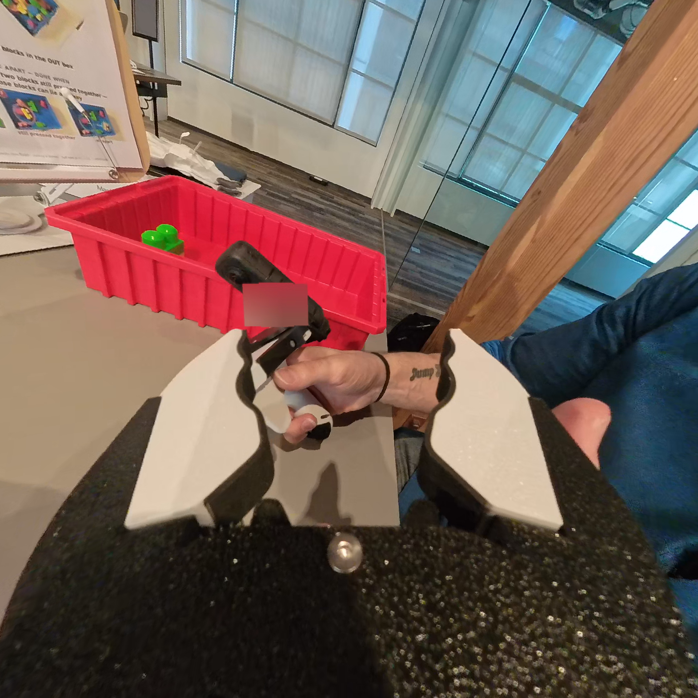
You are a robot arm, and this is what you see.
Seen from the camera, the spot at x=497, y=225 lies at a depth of 4.9m.
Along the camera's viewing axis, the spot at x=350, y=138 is 4.4m out.
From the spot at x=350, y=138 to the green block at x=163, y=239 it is 5.0m.
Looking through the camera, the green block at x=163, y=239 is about 0.4m away.
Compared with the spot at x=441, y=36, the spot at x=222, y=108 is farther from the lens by 0.7m.
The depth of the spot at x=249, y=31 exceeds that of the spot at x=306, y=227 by 3.3m.
